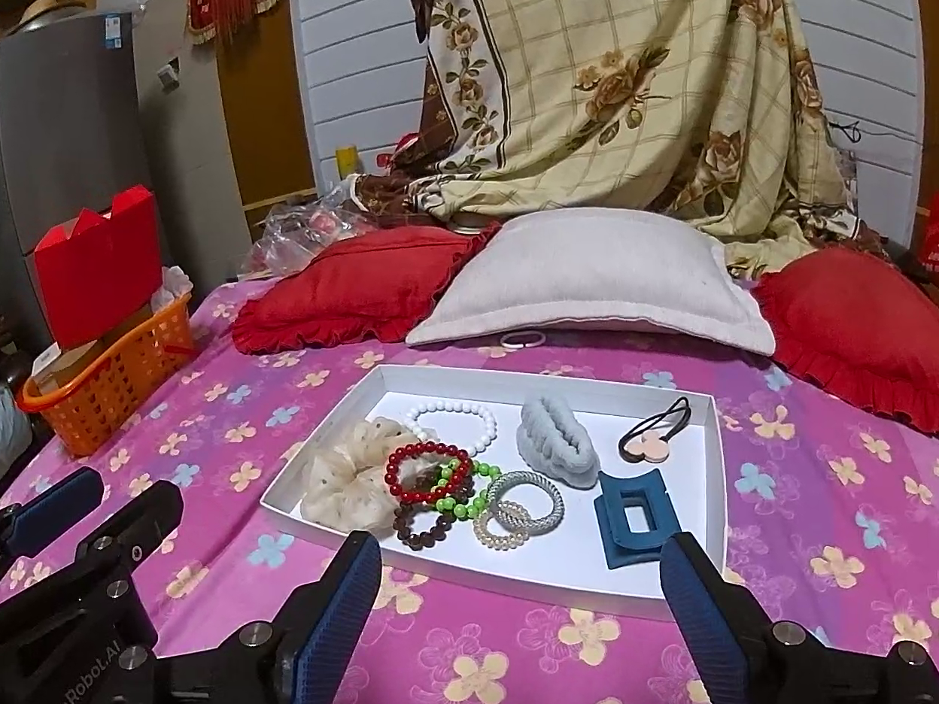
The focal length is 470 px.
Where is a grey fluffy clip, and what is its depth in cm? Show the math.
Pixel: (553, 444)
Edges: (525, 403), (586, 488)
Span in the image = √((586 − 525)² + (488 − 403)²) = 105 px
True span ≈ 8.1 cm
Depth = focal length × true span ÷ span in the image = 470 × 8.1 ÷ 105 = 36.3 cm
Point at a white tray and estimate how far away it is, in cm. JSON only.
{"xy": [561, 566], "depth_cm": 30.0}
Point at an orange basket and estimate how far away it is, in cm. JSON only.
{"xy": [160, 342], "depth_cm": 52.5}
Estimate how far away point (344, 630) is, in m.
0.089
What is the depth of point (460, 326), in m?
0.537
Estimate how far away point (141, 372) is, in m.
0.508
